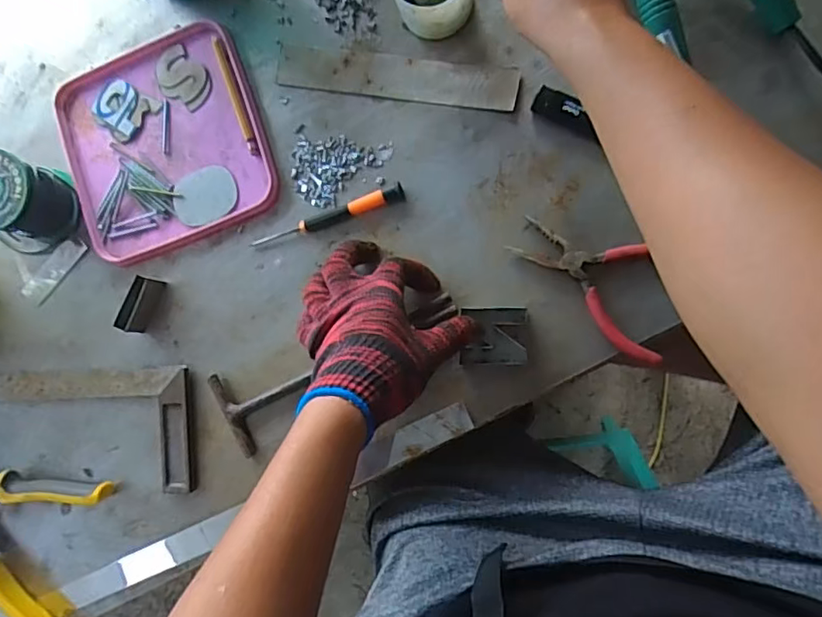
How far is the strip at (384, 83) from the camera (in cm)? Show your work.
Edges: (278, 63), (519, 91)
Physical size parallel to the image plane ≈ 21.2 cm
Apparent size = √((519 − 278)² + (91 − 63)²) = 243 px
Focal length ≈ 570 px
Depth = focal length × physical size ÷ apparent size = 570 × 21.2 ÷ 243 = 49.7 cm
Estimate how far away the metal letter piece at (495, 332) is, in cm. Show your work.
Edges: (460, 353), (528, 353)
Physical size parallel to the image plane ≈ 5.6 cm
Apparent size = 528 − 460 = 68 px
Depth = focal length × physical size ÷ apparent size = 570 × 5.6 ÷ 68 = 46.9 cm
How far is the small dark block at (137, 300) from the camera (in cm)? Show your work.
Edges: (153, 278), (127, 332)
Physical size parallel to the image plane ≈ 5.4 cm
Apparent size = √((153 − 127)² + (332 − 278)²) = 60 px
Depth = focal length × physical size ÷ apparent size = 570 × 5.4 ÷ 60 = 51.3 cm
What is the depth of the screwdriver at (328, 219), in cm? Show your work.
Edges: (251, 245), (404, 190)
Physical size parallel to the image plane ≈ 14.2 cm
Apparent size = √((404 − 251)² + (245 − 190)²) = 163 px
Depth = focal length × physical size ÷ apparent size = 570 × 14.2 ÷ 163 = 49.7 cm
